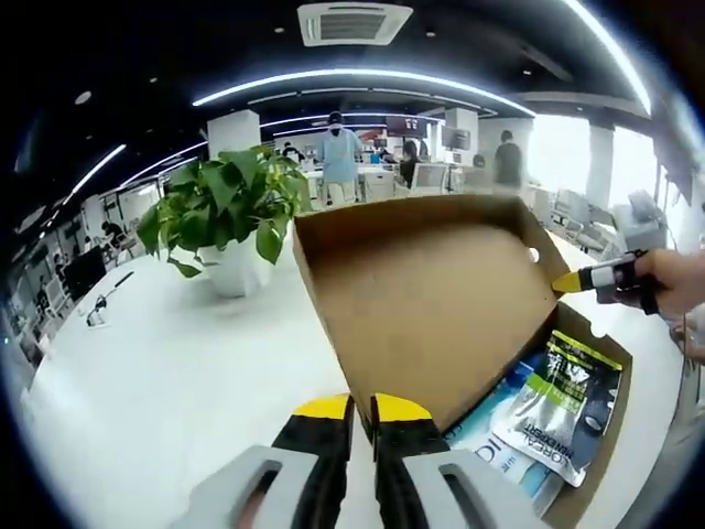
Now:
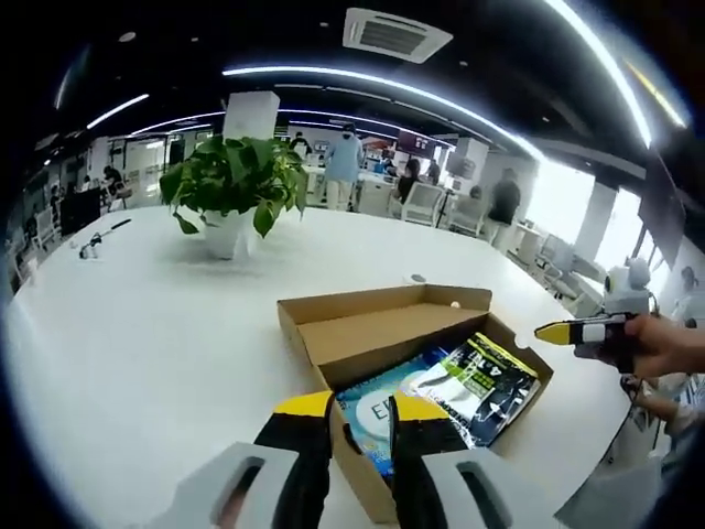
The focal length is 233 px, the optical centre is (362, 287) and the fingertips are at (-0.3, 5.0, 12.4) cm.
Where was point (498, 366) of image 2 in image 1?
[584, 368]
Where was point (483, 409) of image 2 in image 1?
[579, 427]
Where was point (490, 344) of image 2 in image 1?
[570, 342]
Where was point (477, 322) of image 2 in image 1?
[550, 318]
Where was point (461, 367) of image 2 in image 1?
[548, 381]
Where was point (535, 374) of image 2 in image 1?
[619, 366]
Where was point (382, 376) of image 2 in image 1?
[470, 417]
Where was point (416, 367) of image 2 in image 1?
[503, 395]
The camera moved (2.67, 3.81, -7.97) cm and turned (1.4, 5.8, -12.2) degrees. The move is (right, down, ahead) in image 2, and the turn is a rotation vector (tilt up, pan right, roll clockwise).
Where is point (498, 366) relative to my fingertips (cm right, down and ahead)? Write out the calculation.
Same point in image 1: (584, 368)
Lens distortion: too large to triangulate
Depth ≈ 25.7 cm
Right of the camera ≈ 17.9 cm
Down from the camera ≈ 10.5 cm
From the fingertips = (right, down, depth) - fingertips = (17.9, 10.5, 25.7) - (-0.3, 5.0, 12.4) = (18.2, 5.5, 13.3) cm
Is that point where the fingertips would close? no
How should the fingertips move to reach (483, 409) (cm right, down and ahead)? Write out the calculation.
Same point in image 1: (579, 427)
Lens distortion: too large to triangulate
Depth ≈ 20.7 cm
Right of the camera ≈ 13.3 cm
Down from the camera ≈ 13.5 cm
From the fingertips = (right, down, depth) - fingertips = (13.3, 13.5, 20.7) - (-0.3, 5.0, 12.4) = (13.6, 8.5, 8.3) cm
Is that point where the fingertips would close? no
